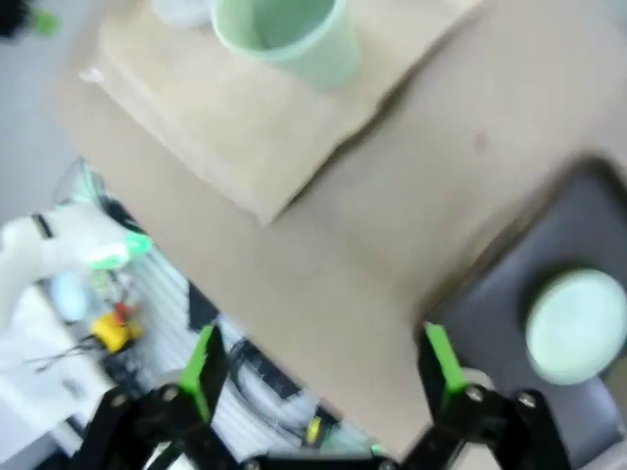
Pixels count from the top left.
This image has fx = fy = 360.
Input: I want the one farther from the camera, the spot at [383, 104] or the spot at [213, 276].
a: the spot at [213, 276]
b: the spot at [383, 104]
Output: a
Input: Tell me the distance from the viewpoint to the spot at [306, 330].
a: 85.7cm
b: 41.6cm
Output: b
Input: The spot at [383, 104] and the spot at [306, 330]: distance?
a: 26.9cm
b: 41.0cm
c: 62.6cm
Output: a
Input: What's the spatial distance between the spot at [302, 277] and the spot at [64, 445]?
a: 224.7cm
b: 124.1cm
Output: b
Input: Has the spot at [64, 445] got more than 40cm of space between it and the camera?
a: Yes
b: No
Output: a
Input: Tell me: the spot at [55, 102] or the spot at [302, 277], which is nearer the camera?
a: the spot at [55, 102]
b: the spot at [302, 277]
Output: b
